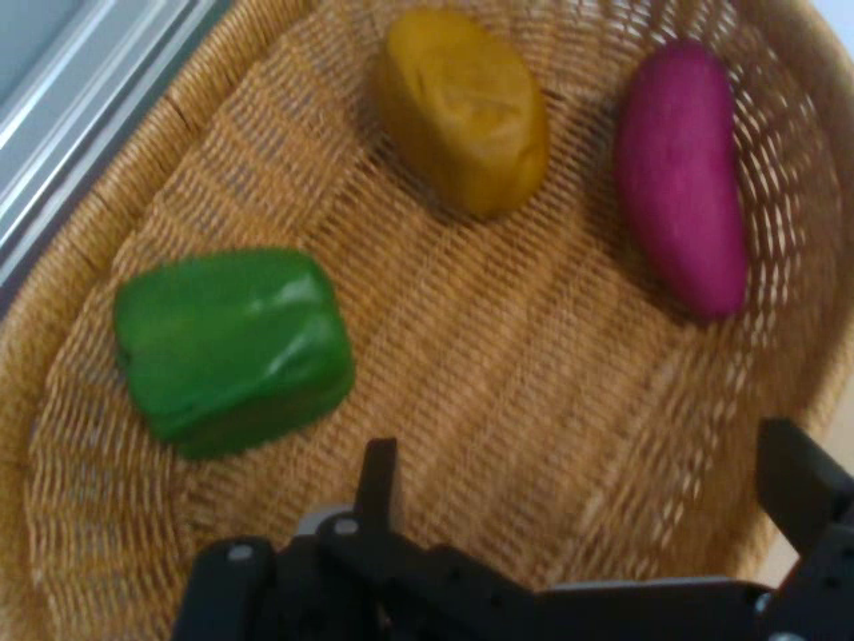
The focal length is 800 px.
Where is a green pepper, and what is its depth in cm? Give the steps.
Position in the image: (234, 349)
Edges: (127, 383), (340, 312)
Apparent size = √((340 - 127)² + (383 - 312)²) = 225 px
Physical size ≈ 7.8 cm
Depth = focal length · physical size / apparent size = 800 · 7.8 / 225 = 27.7 cm
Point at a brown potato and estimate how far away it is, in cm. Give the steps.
Position in the image: (465, 110)
Edges: (387, 35), (541, 183)
Apparent size = √((541 - 387)² + (183 - 35)²) = 214 px
Physical size ≈ 8.6 cm
Depth = focal length · physical size / apparent size = 800 · 8.6 / 214 = 32.1 cm
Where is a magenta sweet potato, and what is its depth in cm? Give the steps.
Position in the image: (681, 175)
Edges: (665, 44), (689, 310)
Apparent size = √((689 - 665)² + (310 - 44)²) = 267 px
Physical size ≈ 11.1 cm
Depth = focal length · physical size / apparent size = 800 · 11.1 / 267 = 33.3 cm
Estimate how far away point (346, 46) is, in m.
0.359
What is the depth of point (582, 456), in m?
0.320
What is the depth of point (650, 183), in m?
0.313
